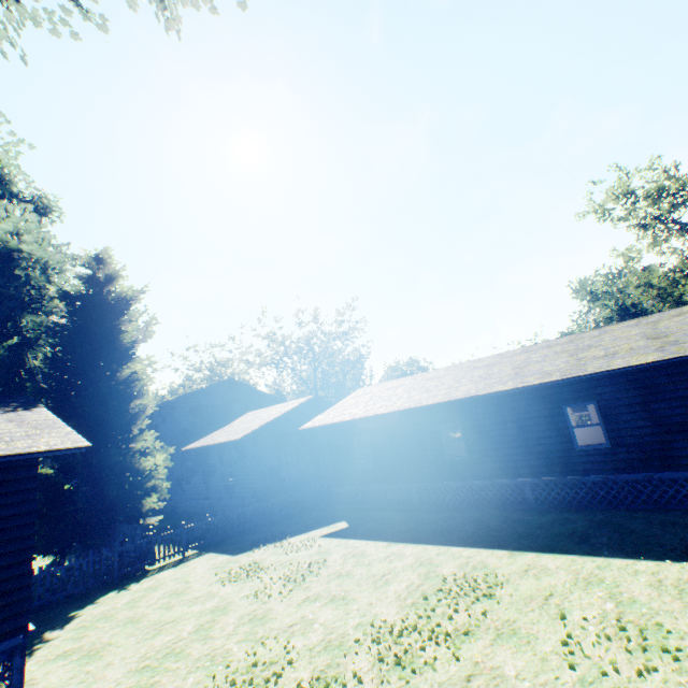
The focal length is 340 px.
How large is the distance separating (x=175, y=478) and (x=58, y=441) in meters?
20.3

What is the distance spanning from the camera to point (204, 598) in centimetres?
977

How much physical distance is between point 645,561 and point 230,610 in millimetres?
9977

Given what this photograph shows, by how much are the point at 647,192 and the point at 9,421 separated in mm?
36721

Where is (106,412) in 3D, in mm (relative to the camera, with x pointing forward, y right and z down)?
(16703, -11509, 3315)

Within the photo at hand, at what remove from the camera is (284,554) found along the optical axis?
12.5m

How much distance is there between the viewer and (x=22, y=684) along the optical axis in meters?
6.66

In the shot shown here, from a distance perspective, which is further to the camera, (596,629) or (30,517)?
(30,517)

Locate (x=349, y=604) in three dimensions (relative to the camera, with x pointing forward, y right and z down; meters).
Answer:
(8.06, 0.14, 6.11)

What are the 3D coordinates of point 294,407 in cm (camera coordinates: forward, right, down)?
(2238, -325, 416)

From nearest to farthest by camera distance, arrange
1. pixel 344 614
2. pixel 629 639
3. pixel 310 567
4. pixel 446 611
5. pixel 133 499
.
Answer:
pixel 629 639 < pixel 446 611 < pixel 344 614 < pixel 310 567 < pixel 133 499

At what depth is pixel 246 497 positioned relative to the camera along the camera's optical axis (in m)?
19.8

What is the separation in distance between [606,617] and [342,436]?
13.8m

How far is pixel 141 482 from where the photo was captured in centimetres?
1585

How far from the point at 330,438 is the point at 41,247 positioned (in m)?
18.7

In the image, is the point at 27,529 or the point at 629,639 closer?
the point at 629,639

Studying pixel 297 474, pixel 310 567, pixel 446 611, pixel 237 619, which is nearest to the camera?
pixel 446 611

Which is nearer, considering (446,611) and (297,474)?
(446,611)

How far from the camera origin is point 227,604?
9117 millimetres

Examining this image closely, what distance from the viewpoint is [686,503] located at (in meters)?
10.6

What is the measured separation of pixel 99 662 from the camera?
7.34 metres

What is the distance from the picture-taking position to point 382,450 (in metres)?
17.4

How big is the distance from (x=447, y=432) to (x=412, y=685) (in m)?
21.5
